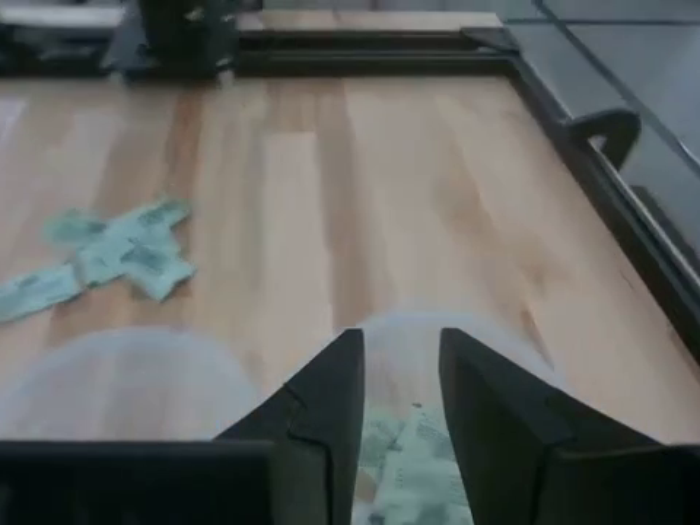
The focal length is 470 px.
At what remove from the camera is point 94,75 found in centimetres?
48.5

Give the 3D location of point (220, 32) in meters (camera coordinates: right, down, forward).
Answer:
(-0.133, -0.237, 0.491)

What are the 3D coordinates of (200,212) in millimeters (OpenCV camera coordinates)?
(-114, -38, 365)

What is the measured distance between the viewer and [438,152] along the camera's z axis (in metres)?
0.435

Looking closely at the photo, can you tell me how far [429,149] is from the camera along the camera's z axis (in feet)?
1.438

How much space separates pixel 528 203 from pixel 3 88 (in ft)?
1.674

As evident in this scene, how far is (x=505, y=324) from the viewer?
309 millimetres

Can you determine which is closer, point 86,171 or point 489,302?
point 489,302

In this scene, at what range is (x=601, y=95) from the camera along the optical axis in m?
2.295

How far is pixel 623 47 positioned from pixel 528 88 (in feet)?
9.189

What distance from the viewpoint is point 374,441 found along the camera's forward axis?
22.8 cm

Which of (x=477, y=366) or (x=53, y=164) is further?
(x=53, y=164)

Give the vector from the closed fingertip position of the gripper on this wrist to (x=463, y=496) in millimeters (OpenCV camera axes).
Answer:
(36, 81, 91)

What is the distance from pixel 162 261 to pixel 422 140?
257 mm

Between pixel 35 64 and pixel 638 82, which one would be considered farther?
pixel 638 82

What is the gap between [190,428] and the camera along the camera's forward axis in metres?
0.249

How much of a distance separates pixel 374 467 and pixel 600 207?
0.969 feet

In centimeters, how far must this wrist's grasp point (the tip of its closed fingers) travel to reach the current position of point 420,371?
18.3

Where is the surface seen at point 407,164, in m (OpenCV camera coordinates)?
(0.051, -0.087, 0.421)

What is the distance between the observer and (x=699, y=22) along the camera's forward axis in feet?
9.844

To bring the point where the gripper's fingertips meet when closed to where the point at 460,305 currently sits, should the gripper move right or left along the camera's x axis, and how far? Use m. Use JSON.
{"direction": "right", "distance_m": 0.062}

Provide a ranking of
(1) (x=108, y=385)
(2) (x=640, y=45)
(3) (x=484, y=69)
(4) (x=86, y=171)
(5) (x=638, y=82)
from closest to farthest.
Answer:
(1) (x=108, y=385) → (4) (x=86, y=171) → (3) (x=484, y=69) → (5) (x=638, y=82) → (2) (x=640, y=45)

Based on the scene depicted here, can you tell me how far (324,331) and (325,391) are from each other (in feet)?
0.741

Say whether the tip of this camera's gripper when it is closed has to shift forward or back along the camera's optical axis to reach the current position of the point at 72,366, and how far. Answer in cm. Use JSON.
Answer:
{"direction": "forward", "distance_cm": 6.8}

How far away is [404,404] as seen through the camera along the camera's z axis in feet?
0.806

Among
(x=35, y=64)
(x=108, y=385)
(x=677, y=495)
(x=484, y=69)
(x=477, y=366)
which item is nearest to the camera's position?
(x=677, y=495)

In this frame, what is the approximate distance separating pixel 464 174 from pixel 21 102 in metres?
0.422
